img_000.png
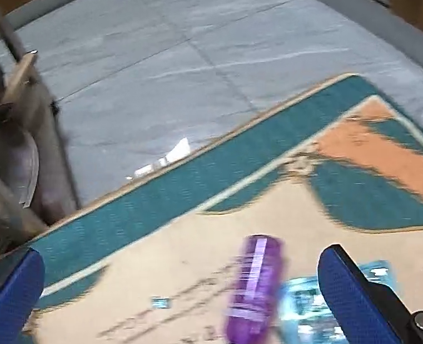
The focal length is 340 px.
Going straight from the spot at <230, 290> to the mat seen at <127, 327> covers 9 centimeters.
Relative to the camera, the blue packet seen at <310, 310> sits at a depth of 25 centimeters.
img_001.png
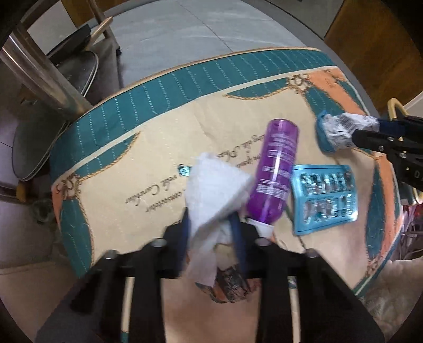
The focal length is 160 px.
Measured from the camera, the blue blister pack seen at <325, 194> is 13 centimeters away.
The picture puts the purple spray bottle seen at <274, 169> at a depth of 12 centimeters.
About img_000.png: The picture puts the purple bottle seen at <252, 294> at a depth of 24 centimeters.
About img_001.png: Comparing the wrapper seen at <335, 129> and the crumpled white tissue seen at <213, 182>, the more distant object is the wrapper.
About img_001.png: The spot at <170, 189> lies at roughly 14 centimeters from the camera.
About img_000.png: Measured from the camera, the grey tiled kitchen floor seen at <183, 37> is 94 centimeters away.
